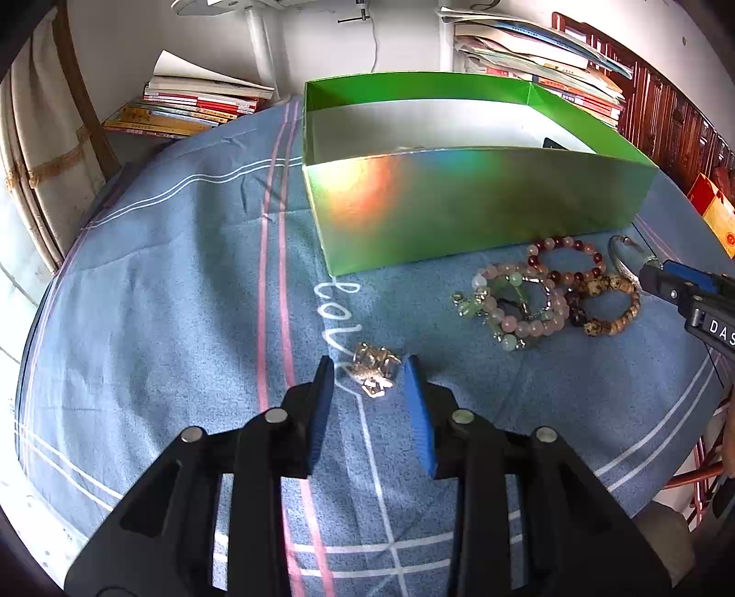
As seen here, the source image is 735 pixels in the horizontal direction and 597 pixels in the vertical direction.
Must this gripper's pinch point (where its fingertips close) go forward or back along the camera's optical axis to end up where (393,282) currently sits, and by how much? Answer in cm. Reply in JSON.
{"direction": "forward", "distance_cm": 3.0}

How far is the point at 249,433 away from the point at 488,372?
108 mm

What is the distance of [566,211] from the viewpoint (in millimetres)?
148

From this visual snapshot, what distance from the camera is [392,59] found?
443mm

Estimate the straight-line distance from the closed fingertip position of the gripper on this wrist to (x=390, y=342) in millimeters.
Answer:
17

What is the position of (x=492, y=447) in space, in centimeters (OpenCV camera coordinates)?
(3.4, 4.2, 6.3)

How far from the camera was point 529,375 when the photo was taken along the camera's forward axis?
120 mm

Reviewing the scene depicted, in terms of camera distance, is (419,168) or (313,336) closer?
(419,168)

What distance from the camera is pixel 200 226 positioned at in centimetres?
20.8

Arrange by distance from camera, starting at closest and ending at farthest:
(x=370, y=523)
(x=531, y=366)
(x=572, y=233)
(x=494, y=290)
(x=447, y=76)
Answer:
1. (x=370, y=523)
2. (x=531, y=366)
3. (x=494, y=290)
4. (x=572, y=233)
5. (x=447, y=76)

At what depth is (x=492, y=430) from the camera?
69 millimetres

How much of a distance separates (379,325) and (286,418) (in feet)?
0.257

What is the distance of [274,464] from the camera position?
61 millimetres

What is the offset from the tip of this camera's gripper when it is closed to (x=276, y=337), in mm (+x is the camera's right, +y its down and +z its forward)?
(-48, -10, 14)

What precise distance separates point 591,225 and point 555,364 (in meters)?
0.125

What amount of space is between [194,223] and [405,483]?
24.7cm

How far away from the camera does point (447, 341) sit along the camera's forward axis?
5.37 inches

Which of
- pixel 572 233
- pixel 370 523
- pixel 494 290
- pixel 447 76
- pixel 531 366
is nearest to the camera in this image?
pixel 370 523

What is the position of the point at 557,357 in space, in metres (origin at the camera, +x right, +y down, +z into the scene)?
(0.102, 0.035, 0.123)

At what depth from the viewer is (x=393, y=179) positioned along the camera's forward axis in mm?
116

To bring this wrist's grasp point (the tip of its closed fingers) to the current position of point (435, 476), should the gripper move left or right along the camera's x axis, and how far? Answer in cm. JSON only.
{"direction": "right", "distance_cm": 1.9}

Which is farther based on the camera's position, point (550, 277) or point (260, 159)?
point (260, 159)

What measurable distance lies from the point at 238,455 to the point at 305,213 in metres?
0.177

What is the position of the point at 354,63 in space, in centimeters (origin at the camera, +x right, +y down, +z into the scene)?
(-2.5, -47.0, 44.3)

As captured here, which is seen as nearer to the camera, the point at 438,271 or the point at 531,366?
the point at 531,366

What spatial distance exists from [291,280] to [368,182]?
8.0 cm

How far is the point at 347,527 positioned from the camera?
8.7 cm
